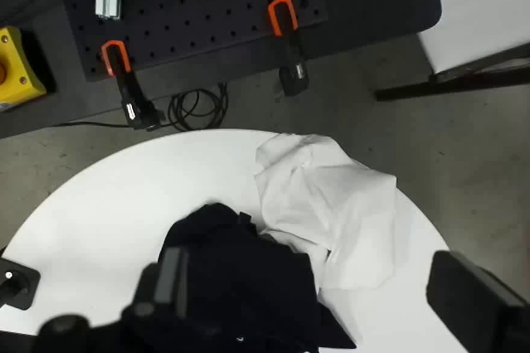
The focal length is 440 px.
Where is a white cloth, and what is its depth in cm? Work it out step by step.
Pixel: (325, 195)
Edges: (323, 289), (326, 137)
Size in pixels = sqrt((326 - 323)**2 + (289 - 137)**2) = 152 px
True size ~ 24.6 cm
Depth = focal length * true size / size in pixels = 440 * 24.6 / 152 = 71.2 cm
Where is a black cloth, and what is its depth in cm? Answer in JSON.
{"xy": [252, 303], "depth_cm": 69.1}
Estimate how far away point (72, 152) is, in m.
1.596
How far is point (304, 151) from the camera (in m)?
0.692
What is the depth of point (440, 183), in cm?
154.5
